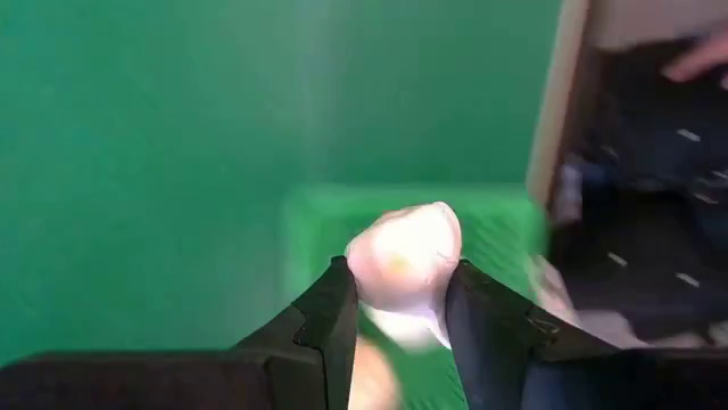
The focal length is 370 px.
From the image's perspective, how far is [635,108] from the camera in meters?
0.618

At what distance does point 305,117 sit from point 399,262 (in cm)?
14.8

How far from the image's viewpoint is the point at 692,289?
624mm

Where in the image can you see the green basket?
[331,216]

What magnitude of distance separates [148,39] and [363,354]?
221 millimetres

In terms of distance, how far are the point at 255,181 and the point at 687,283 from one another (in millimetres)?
746

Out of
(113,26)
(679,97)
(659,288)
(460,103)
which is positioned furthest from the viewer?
(659,288)

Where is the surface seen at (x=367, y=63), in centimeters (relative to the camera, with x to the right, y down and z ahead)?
(0.0, -9.1, 23.0)

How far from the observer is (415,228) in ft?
0.361

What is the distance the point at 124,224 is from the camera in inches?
8.33

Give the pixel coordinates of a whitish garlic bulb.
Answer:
(404,268)

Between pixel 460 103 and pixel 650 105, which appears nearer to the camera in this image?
pixel 460 103

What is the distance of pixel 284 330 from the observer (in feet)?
0.212

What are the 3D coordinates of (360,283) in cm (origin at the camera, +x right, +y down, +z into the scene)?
(-0.2, 2.2, 10.7)

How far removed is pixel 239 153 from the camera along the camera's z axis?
0.726 feet

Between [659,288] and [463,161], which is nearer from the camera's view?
[463,161]

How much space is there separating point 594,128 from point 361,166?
24.10 inches

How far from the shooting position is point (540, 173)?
10.99 inches

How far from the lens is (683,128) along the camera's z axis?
0.580 meters
